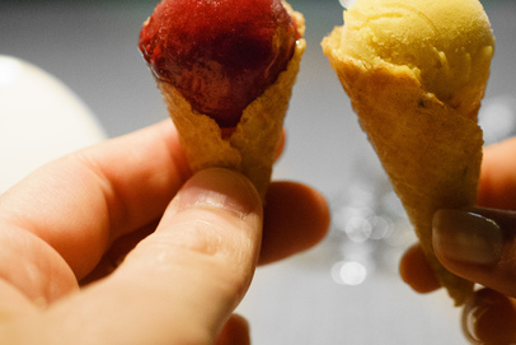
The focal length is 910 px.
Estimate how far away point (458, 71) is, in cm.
20.8
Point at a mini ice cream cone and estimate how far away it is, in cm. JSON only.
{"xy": [416, 145], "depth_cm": 21.7}
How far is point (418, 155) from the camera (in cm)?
21.9
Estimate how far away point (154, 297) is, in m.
0.170
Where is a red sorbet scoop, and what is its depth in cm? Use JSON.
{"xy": [219, 41], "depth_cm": 19.8}
